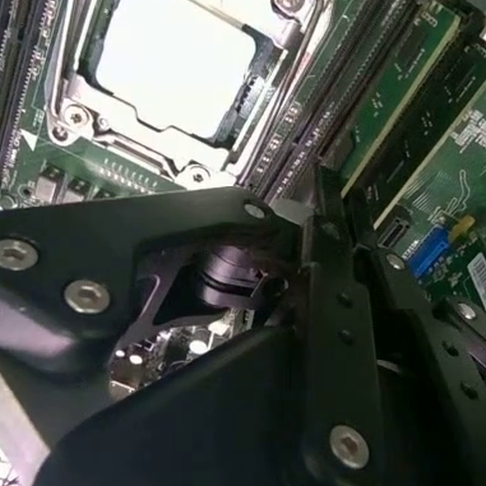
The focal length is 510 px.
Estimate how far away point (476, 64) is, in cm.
14.1
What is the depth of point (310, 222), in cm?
12.3
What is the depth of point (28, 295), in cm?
6.7
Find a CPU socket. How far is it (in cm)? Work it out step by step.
Position in the image: (190, 41)
Edges: (65, 28), (303, 75)
Apparent size = sqrt((303 - 65)^2 + (75 - 28)^2) = 243 px
Physical size ≈ 7.7 cm
Depth = focal length * physical size / apparent size = 510 * 7.7 / 243 = 16.2 cm
